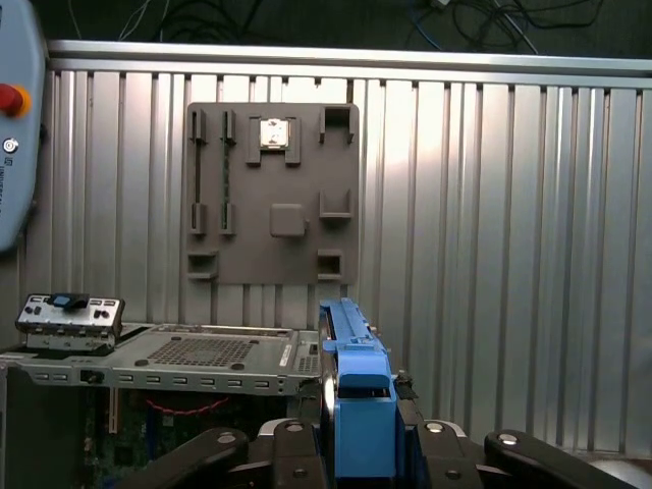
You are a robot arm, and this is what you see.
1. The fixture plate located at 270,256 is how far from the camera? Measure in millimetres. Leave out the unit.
487
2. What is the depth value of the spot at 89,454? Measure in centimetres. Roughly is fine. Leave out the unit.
48
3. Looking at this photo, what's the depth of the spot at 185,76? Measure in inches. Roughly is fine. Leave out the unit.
19
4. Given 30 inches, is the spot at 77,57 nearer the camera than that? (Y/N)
Y
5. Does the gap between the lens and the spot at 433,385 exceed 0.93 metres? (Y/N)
N
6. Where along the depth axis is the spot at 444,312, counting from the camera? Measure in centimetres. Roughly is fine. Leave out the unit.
50
